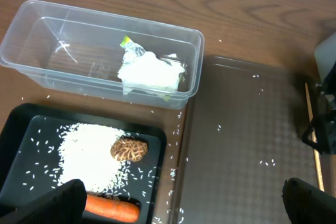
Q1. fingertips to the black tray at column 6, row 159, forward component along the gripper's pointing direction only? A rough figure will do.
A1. about 0.21 meters

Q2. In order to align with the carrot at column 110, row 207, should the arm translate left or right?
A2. left

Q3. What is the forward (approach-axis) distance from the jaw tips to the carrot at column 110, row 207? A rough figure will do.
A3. about 0.16 meters

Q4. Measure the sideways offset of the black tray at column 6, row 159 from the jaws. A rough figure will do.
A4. left: 0.30 meters

